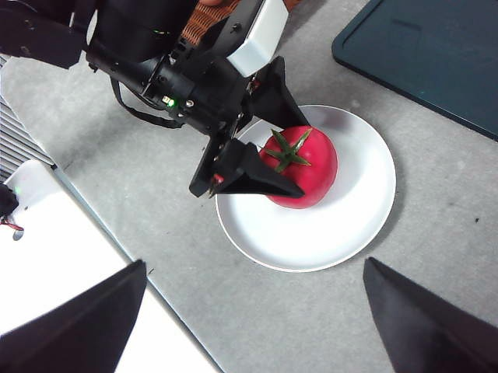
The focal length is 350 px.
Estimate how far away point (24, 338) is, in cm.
7.4
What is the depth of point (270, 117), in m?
0.336
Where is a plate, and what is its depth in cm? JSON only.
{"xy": [313, 238], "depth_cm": 34.8}
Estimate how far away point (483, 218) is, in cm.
30.9
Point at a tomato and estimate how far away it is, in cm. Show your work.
Location: (299, 151)
Endpoints: (293, 126), (307, 207)
Apparent span = sqrt((307 - 293)^2 + (207 - 126)^2) = 82 px
True span ≈ 7.7 cm
Distance = focal length * true span / apparent span = 350 * 7.7 / 82 = 32.9 cm
